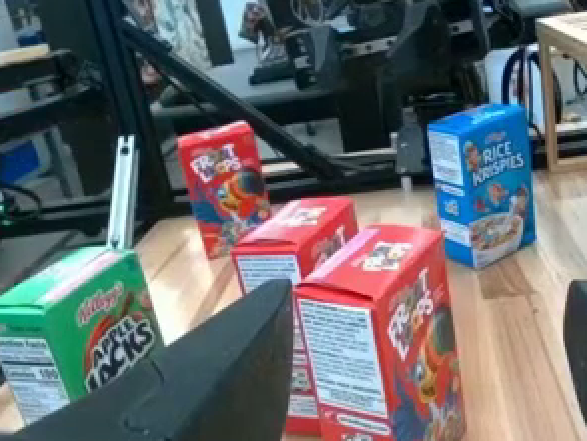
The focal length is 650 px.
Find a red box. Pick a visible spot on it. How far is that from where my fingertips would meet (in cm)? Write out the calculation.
Where the fingertips would meet: at (434, 310), depth ≈ 10.9 cm
Red box: at (216, 148), depth ≈ 65.3 cm
Ahead = object depth − fingertip depth = 65.3 − 10.9 = 54.4 cm
Right of the fingertips ≈ -16.8 cm
Down from the fingertips ≈ -7.1 cm
Straight-line distance = √(ahead² + right² + down²) = √(54.4² + (-16.8)² + (-7.1)²) = 57.4 cm
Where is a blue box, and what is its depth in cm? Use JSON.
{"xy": [478, 138], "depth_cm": 51.5}
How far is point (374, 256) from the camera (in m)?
0.305
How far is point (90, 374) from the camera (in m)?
0.337
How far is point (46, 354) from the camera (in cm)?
31.6
